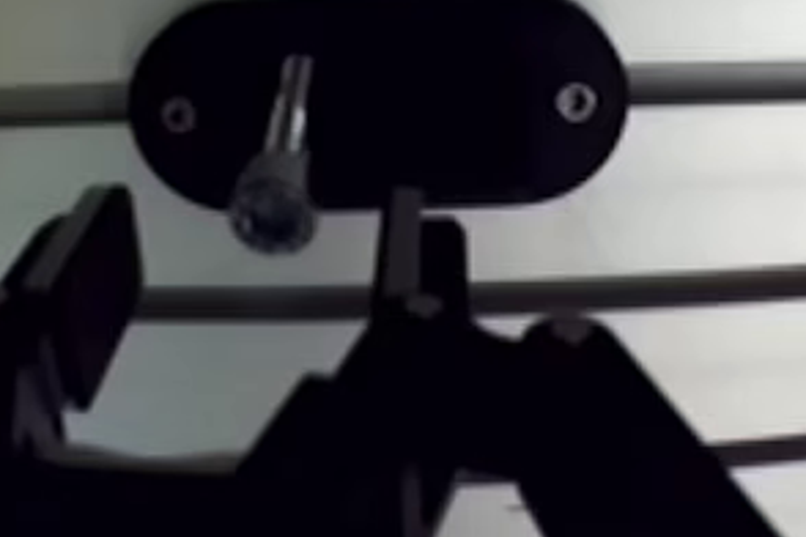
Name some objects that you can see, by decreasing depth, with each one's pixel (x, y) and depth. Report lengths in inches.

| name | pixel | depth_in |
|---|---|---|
| metal bolt | [577, 102] | 8.5 |
| metal bolt | [270, 209] | 6.8 |

